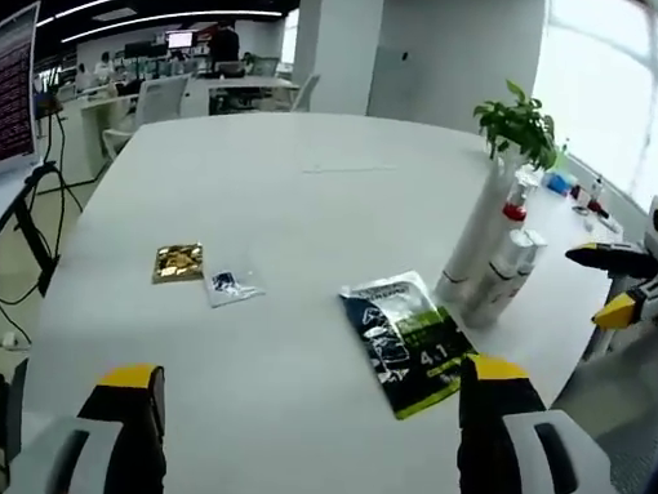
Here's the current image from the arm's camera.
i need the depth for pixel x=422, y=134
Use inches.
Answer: The photo places pixel x=422, y=134 at a depth of 42.3 inches.
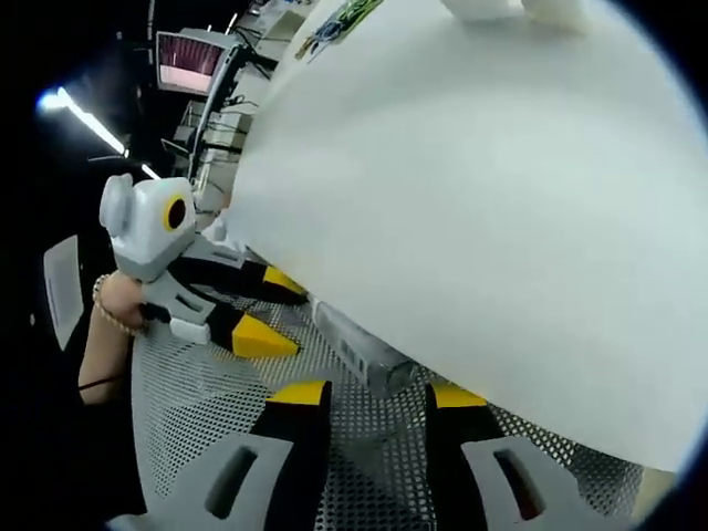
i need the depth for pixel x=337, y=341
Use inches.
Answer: The photo places pixel x=337, y=341 at a depth of 5.5 inches.
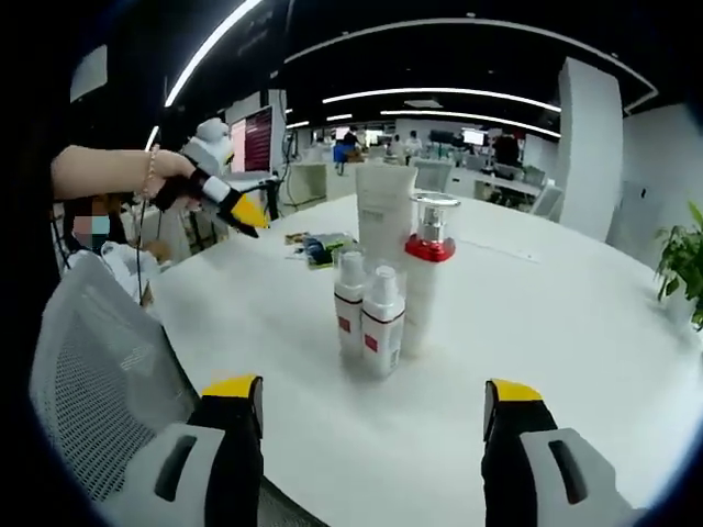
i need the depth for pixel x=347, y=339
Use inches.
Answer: The photo places pixel x=347, y=339 at a depth of 8.7 inches.
